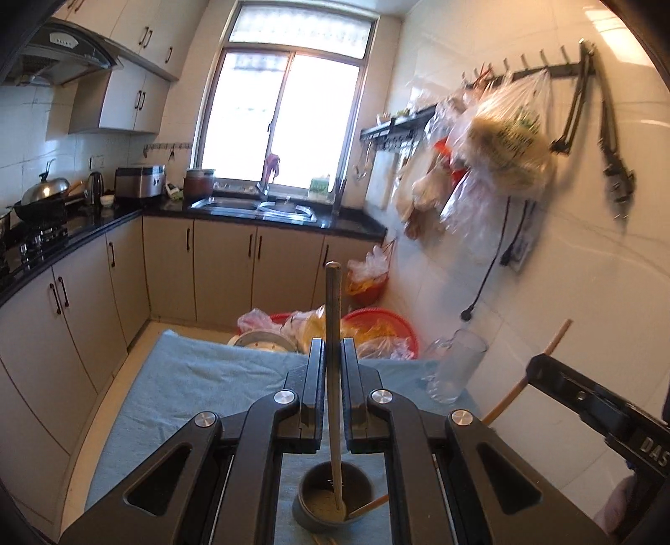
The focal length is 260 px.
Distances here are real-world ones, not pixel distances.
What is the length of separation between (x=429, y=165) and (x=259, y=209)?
3.262 feet

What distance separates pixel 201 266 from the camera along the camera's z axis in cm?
134.9

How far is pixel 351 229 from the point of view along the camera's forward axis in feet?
4.723

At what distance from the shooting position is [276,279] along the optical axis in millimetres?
1453

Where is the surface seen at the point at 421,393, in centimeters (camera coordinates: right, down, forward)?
(19.1, 24.7, 49.7)

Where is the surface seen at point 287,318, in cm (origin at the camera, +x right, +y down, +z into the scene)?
(-16.7, 14.2, 92.1)

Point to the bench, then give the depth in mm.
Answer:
(181, 385), 374 mm

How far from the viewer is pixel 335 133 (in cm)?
172.0

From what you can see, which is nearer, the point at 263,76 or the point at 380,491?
the point at 380,491

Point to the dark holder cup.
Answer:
[332,499]

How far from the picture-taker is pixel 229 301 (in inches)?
57.95

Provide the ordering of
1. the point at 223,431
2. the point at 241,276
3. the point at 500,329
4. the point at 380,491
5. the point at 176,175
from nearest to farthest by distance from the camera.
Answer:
1. the point at 223,431
2. the point at 380,491
3. the point at 500,329
4. the point at 241,276
5. the point at 176,175

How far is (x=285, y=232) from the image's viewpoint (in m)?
1.344

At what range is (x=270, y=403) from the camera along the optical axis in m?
0.076

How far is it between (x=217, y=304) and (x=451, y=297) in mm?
1298

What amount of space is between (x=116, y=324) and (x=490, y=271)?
1646mm

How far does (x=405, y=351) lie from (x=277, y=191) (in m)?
1.472

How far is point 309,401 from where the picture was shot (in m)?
0.078
